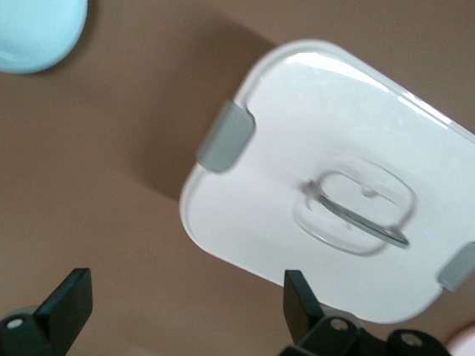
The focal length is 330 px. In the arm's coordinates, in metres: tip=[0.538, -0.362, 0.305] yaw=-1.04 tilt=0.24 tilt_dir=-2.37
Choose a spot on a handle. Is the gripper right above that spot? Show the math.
Handle: at (389, 234)
Going straight down, the gripper lands at: (186, 138)
Offset right in the image ≈ 0.205 m
Offset up in the image ≈ -0.067 m
Image right, in the arm's axes = (cos(yaw), sin(yaw)) = (cos(-1.04), sin(-1.04)) = (0.506, -0.862)
Image up, in the arm's axes = (-sin(yaw), cos(yaw)) = (0.862, 0.506)
Move = offset right * image right + offset up * image up = 0.205 * (0.506, -0.862) + (-0.067) * (0.862, 0.506) = (0.046, -0.211) m
Target = tip + move = (0.538, -0.362) + (0.046, -0.211) = (0.584, -0.573) m
Length of the move = sqrt(0.046^2 + (-0.211)^2) = 0.216 m
Lined up (within 0.02 m)? 0.216 >= 0.02, so no
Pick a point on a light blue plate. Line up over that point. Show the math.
Light blue plate: at (13, 13)
Going straight down, the gripper lands at: (186, 138)
Offset right in the image ≈ -0.200 m
Offset up in the image ≈ 0.165 m
Image right, in the arm's axes = (cos(yaw), sin(yaw)) = (cos(-1.04), sin(-1.04)) = (0.506, -0.862)
Image up, in the arm's axes = (-sin(yaw), cos(yaw)) = (0.862, 0.506)
Move = offset right * image right + offset up * image up = -0.200 * (0.506, -0.862) + 0.165 * (0.862, 0.506) = (0.041, 0.256) m
Target = tip + move = (0.538, -0.362) + (0.041, 0.256) = (0.579, -0.106) m
Length of the move = sqrt(0.041^2 + 0.256^2) = 0.259 m
Lined up to begin with (within 0.02 m)? 0.259 >= 0.02, so no
